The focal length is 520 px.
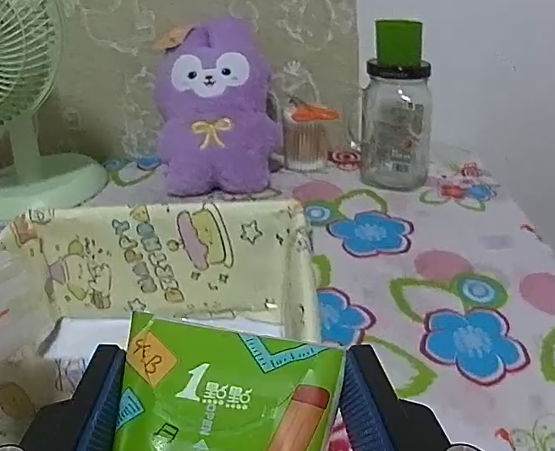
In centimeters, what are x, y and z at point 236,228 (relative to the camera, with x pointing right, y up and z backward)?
(-2.6, -0.2, -33.3)

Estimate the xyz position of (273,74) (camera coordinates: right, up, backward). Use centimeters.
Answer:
(-0.3, 19.7, -66.5)

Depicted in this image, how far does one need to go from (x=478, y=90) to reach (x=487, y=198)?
199 mm

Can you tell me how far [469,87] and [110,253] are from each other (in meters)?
0.55

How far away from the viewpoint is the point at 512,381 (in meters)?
0.31

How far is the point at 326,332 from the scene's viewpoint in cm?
36.5

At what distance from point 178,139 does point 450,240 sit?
31.0cm

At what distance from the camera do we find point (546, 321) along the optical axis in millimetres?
361

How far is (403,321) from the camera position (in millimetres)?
375

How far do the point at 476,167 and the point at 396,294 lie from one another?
31.1 centimetres

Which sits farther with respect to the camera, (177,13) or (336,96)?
(336,96)

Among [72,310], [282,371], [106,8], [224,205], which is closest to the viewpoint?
[282,371]

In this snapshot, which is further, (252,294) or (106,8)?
(106,8)

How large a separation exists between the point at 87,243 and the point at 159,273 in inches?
2.11

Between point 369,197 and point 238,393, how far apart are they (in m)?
0.48

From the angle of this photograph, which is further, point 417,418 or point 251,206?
point 251,206

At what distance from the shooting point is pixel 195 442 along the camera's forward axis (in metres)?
0.10

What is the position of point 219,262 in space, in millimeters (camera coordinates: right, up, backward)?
(-38, -25, -341)

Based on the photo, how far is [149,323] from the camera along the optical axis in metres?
0.12

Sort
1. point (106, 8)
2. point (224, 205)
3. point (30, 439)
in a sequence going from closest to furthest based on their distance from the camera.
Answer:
point (30, 439), point (224, 205), point (106, 8)

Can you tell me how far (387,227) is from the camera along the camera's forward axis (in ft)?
1.65

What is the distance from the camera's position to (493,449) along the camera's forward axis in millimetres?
262

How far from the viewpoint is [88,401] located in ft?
0.30
